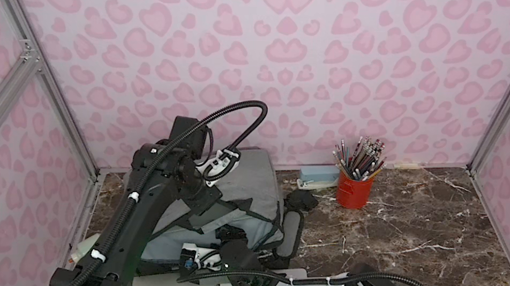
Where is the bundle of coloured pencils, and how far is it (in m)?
(367, 159), 1.042 m
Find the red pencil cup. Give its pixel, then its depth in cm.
(350, 192), 108.3 cm
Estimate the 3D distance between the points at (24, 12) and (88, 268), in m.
0.721
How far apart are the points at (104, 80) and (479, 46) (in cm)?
94.4
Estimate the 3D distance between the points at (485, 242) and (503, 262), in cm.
6.5
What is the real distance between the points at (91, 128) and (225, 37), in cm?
48.2
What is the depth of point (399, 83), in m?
1.058
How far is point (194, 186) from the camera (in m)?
0.713
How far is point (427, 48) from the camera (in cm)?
98.3
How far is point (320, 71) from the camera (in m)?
1.031
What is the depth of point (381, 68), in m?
1.026
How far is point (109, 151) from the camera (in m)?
1.218
